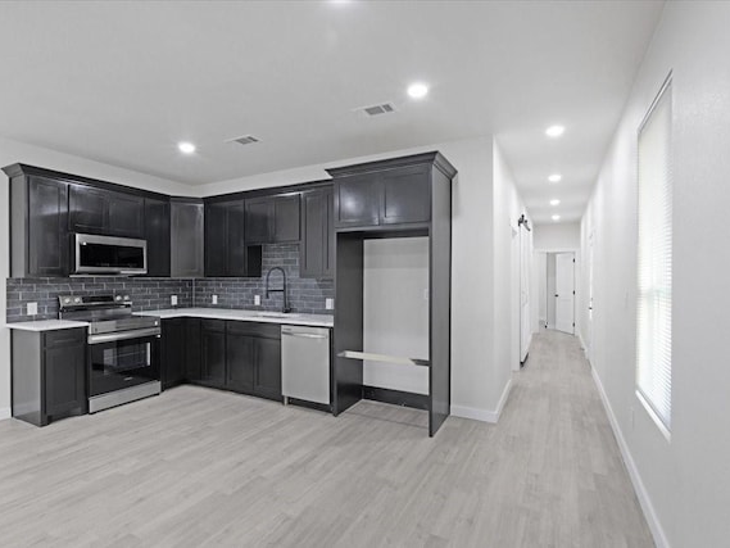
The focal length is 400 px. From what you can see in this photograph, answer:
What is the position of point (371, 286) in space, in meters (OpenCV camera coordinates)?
(0.07, 0.15, 4.60)

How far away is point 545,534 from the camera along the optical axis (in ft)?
7.30

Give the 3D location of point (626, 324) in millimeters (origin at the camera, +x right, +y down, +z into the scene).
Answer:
(2030, 388, 3141)

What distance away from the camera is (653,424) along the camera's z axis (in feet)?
7.65

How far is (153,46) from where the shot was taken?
2.38m

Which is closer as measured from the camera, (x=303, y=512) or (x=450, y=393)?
(x=303, y=512)

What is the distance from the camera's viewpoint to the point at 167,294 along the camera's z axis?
18.5 feet

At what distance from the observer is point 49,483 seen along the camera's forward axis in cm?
267

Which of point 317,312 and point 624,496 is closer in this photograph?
point 624,496

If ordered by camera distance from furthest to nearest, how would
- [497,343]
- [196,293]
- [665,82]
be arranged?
[196,293] → [497,343] → [665,82]

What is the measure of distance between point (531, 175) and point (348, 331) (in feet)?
10.9

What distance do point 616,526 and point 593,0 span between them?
2855 mm

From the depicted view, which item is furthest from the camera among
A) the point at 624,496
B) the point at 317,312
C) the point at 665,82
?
the point at 317,312

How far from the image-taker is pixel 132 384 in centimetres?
441

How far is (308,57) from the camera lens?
8.24 feet

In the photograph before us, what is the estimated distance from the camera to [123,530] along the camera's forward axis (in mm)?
2184

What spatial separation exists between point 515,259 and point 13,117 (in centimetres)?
574

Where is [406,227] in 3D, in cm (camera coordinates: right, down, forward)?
(38, -43, 371)

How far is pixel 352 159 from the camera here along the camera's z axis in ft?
15.6

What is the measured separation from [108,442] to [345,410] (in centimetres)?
217

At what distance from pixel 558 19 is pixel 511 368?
13.7 feet

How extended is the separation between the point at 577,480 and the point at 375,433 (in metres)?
1.61

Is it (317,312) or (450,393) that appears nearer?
(450,393)
